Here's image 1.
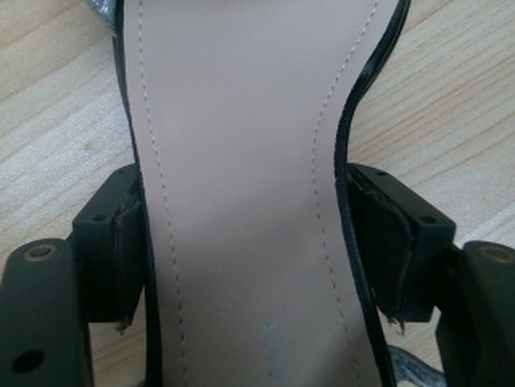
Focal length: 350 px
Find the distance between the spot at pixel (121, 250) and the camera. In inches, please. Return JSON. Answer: {"value_in": 3.0}
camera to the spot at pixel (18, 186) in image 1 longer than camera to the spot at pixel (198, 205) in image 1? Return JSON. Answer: {"value": true}
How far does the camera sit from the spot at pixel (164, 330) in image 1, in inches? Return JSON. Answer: {"value_in": 3.0}
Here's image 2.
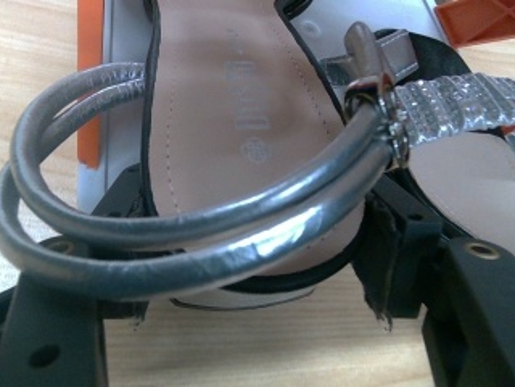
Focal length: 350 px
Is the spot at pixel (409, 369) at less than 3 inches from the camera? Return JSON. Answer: {"value": false}
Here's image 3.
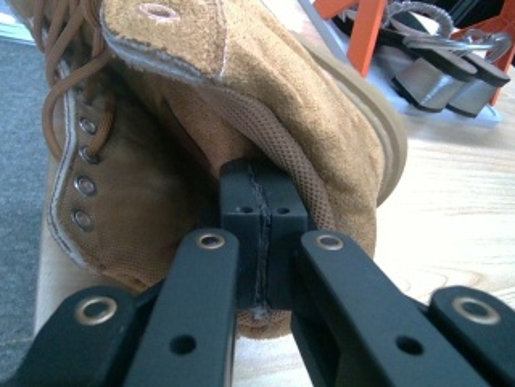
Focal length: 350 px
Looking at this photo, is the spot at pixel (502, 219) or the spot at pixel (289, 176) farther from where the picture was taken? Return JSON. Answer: {"value": "spot at pixel (502, 219)"}
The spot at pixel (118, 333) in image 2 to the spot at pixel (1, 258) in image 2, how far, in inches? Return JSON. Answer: {"value_in": 1.8}
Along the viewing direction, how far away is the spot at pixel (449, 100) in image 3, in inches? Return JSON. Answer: {"value_in": 15.4}
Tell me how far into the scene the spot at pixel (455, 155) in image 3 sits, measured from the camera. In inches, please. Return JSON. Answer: {"value_in": 15.3}
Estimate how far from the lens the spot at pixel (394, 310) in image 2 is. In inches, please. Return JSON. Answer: {"value_in": 3.4}
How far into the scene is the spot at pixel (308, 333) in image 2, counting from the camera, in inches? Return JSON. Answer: {"value_in": 5.5}
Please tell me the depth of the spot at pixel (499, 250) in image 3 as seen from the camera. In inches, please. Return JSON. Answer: {"value_in": 12.4}
